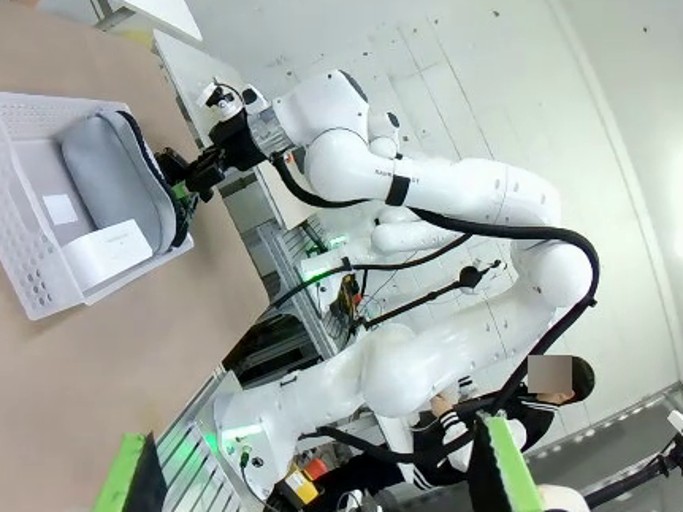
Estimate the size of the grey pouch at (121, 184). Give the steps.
True span ≈ 18.3 cm
Endpoints: (86, 119), (157, 252)
Span in the image = √((157 − 86)² + (252 − 119)²) = 151 px
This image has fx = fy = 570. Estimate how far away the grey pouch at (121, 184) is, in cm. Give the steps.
Depth = focal length × true span / span in the image = 570 × 18.3 / 151 = 69.1 cm
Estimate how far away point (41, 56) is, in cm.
70.5
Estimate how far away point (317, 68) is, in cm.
331.0
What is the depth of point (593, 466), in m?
3.00
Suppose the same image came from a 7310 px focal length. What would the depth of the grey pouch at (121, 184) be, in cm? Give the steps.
Depth = focal length × true span / span in the image = 7310 × 18.3 / 151 = 885.9 cm
